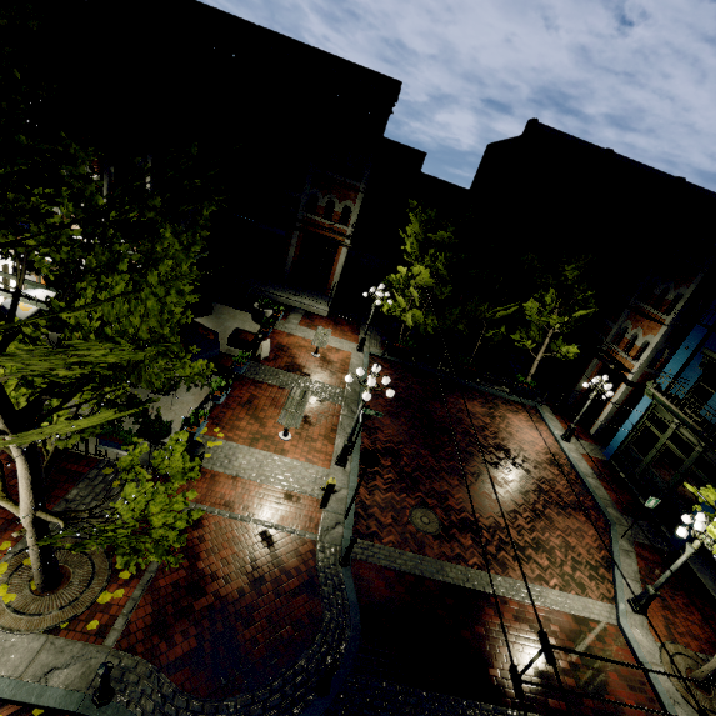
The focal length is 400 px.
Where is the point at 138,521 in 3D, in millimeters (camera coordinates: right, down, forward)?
(-3351, 2505, 6249)

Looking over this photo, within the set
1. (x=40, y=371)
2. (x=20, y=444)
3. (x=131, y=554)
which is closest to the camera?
(x=40, y=371)

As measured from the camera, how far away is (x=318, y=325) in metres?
22.0

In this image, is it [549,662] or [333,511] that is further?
[333,511]

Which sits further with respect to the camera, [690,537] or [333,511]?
[690,537]

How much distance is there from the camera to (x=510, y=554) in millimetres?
11697

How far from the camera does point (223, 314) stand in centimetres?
1963

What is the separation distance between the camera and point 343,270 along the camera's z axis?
89.4ft

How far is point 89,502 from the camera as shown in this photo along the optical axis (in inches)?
362

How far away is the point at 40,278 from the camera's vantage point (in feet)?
43.0

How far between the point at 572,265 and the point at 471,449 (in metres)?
9.28

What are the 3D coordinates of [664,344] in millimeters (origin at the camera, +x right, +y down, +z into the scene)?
(14419, -641, 18245)

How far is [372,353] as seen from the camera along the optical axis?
68.8 ft

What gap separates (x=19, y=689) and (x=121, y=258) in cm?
678

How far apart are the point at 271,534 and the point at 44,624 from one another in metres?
4.30

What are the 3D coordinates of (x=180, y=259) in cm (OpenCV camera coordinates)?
(-217, -121, 501)

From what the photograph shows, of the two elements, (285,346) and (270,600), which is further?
(285,346)

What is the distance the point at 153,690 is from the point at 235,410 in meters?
7.85

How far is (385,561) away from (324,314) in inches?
616

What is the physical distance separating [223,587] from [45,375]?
6237 mm

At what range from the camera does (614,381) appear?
20.5 m

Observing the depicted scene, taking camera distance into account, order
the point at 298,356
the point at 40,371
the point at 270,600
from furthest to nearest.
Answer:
the point at 298,356 → the point at 270,600 → the point at 40,371

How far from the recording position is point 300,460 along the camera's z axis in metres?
12.4
